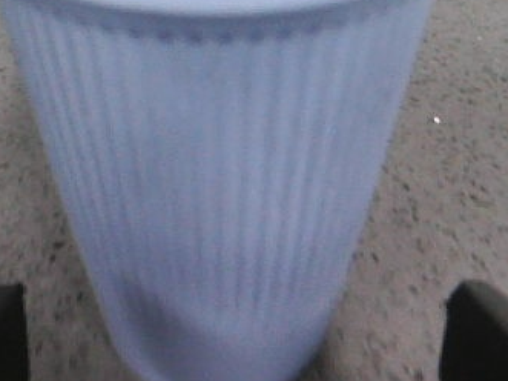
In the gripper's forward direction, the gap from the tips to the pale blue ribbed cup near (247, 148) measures 8 mm.
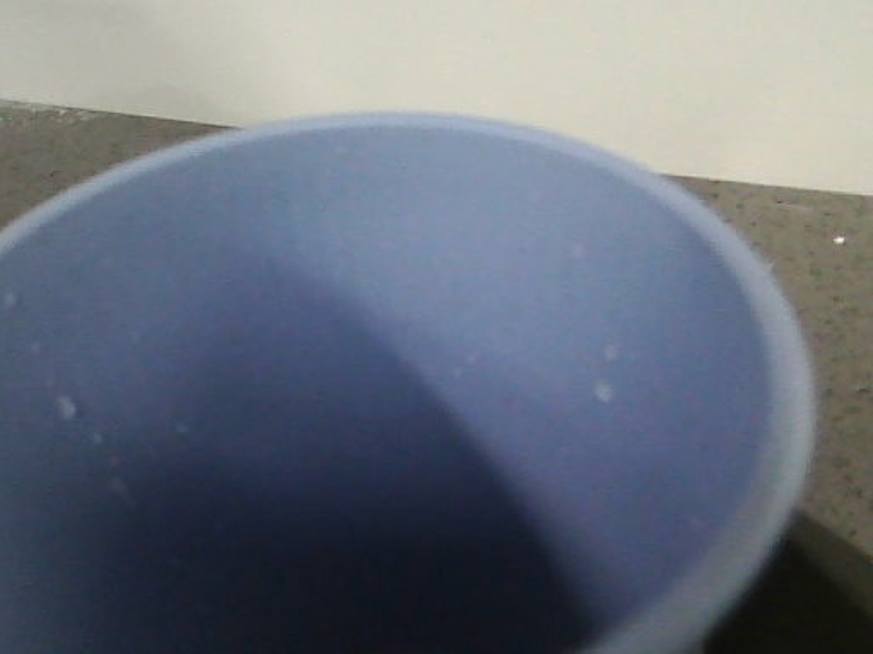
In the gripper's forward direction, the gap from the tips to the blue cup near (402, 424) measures 12 mm.
